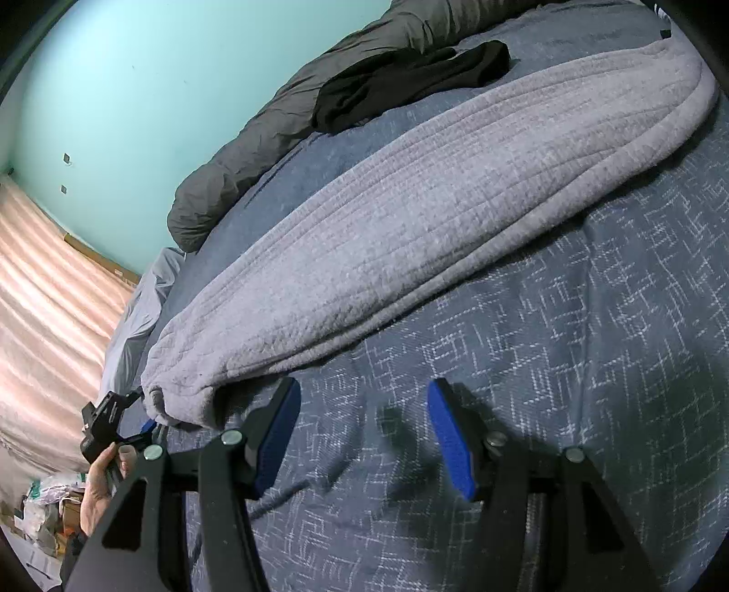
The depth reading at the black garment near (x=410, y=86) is 34.3 centimeters.
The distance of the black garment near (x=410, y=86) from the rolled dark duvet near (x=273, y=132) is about 50.0 centimeters.
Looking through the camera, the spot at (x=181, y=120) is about 79.9 centimeters away.
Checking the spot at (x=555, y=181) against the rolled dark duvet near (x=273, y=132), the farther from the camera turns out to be the rolled dark duvet near (x=273, y=132).
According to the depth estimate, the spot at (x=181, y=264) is 119.9 centimeters from the camera.
